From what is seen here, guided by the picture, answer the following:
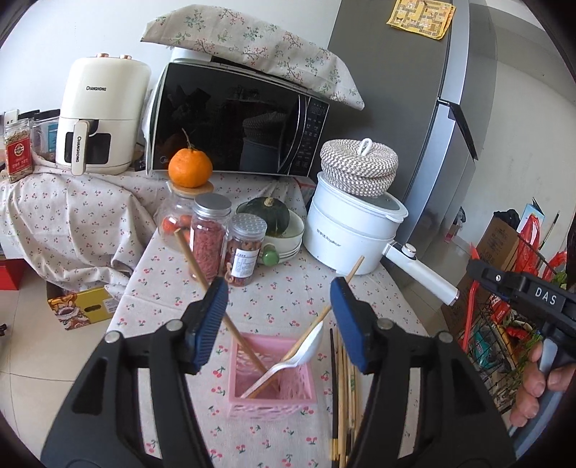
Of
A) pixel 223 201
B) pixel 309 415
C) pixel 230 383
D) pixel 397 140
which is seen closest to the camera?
pixel 230 383

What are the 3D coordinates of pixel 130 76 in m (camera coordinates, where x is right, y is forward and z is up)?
(-0.333, 0.327, 0.336)

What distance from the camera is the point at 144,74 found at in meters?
0.361

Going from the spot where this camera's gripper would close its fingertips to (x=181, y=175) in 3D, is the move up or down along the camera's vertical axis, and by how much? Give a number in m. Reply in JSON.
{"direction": "up", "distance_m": 0.122}

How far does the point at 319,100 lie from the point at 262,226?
16.38 inches

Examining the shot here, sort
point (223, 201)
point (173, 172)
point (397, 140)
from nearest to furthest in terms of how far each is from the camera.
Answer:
point (223, 201), point (173, 172), point (397, 140)

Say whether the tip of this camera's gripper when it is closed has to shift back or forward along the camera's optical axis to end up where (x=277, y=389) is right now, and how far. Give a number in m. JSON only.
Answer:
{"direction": "forward", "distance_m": 0.097}

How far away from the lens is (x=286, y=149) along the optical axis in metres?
0.579

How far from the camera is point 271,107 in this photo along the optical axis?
19.20 inches

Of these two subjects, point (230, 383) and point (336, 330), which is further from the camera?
point (336, 330)

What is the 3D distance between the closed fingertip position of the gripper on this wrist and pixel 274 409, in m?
0.142

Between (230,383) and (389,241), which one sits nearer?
(230,383)

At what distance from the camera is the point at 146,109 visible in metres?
0.423

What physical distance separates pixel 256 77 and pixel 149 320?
518 millimetres

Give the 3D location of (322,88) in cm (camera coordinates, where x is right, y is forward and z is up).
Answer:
(11.5, 49.2, 36.0)

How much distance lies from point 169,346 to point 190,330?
12 mm

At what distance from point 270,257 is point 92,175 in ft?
1.460

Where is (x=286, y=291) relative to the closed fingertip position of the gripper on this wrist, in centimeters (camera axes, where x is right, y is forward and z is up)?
(1.5, 27.2, -8.8)

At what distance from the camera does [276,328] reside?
323 millimetres

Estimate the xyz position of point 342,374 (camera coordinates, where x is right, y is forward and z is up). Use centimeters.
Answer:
(9.4, 26.0, -21.7)

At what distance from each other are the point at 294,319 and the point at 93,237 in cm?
49.7

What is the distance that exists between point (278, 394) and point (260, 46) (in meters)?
0.615

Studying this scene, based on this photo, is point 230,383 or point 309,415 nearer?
point 230,383

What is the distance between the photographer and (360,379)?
26.1 centimetres

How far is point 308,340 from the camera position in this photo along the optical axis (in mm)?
160

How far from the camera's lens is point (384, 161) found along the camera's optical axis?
0.380 m

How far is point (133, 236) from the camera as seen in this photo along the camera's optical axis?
444mm
